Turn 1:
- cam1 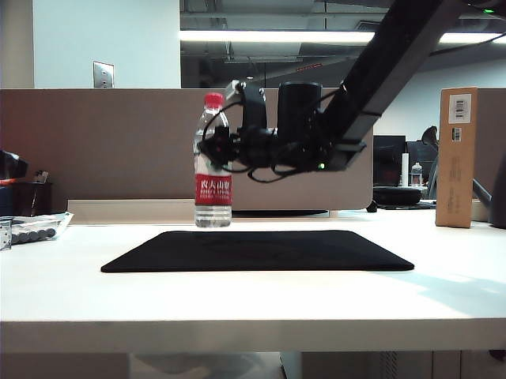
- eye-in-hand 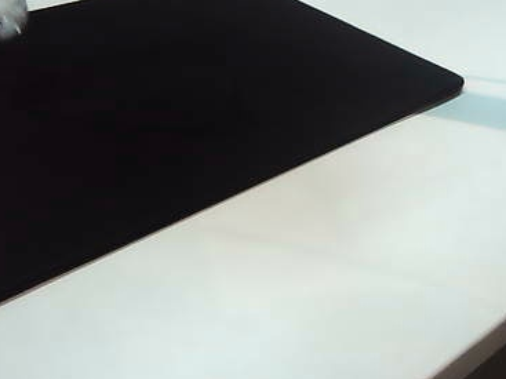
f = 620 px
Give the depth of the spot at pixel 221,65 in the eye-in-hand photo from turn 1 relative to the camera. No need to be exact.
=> 442 mm
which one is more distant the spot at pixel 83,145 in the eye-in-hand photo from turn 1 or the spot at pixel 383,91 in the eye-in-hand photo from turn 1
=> the spot at pixel 383,91 in the eye-in-hand photo from turn 1
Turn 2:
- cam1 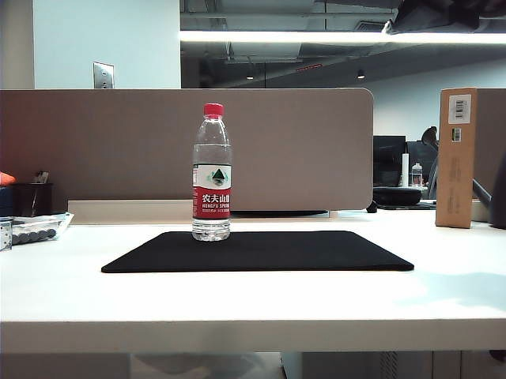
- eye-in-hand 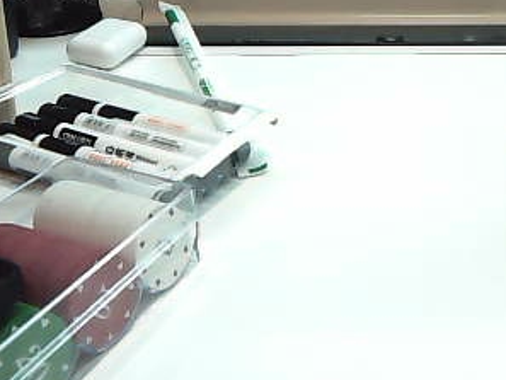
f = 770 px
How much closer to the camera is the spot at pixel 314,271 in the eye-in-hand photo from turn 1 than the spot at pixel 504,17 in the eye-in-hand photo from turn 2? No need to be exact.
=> 378 mm
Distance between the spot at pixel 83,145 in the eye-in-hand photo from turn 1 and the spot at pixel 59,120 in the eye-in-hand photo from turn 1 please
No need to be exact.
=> 31 mm
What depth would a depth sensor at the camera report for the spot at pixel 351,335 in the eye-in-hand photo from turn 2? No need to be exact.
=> 338 mm
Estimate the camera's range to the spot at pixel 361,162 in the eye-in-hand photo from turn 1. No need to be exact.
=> 357 mm
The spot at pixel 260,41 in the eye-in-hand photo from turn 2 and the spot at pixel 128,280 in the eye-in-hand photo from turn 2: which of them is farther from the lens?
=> the spot at pixel 260,41 in the eye-in-hand photo from turn 2
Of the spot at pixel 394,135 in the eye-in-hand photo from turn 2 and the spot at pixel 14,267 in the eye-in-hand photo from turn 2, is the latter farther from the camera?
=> no
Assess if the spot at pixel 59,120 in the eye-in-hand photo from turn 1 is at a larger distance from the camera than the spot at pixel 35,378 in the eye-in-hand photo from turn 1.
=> yes
